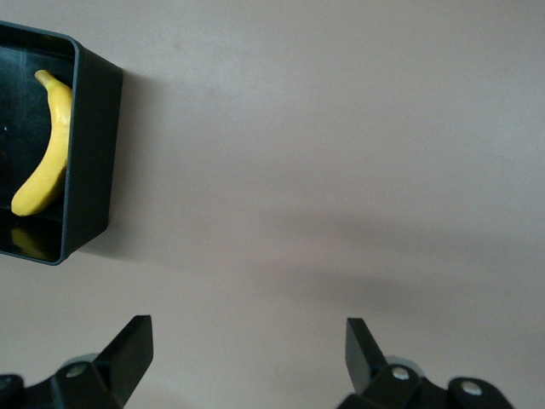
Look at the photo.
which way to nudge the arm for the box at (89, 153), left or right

left

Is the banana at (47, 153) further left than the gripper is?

yes

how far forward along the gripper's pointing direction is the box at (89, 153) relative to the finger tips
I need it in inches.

8.9 inches

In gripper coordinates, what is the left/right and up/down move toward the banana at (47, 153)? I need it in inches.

left: 10.6 inches, then up: 3.8 inches

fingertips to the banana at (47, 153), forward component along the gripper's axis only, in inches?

10.1 inches

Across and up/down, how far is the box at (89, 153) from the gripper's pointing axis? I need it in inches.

left: 7.8 inches, then up: 3.7 inches

